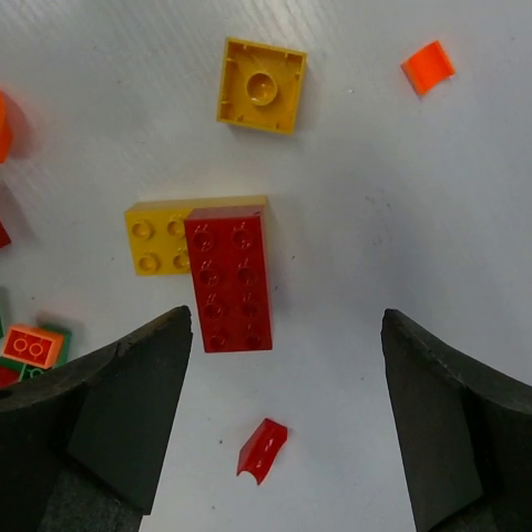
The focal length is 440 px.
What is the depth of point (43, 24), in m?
0.182
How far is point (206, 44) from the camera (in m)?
0.185
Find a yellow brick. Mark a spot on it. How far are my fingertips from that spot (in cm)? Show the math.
Where the fingertips would meet: at (284, 318), depth ≈ 14.9 cm
Yellow brick: at (263, 77), depth ≈ 17.4 cm
Forward = object depth − fingertip depth = 17.4 − 14.9 = 2.5 cm
Right of the fingertips ≈ -1.0 cm
Down from the fingertips ≈ -9.3 cm
Total distance = √(forward² + right² + down²) = √(2.5² + (-1.0)² + (-9.3)²) = 9.7 cm
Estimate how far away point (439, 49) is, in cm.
18.0
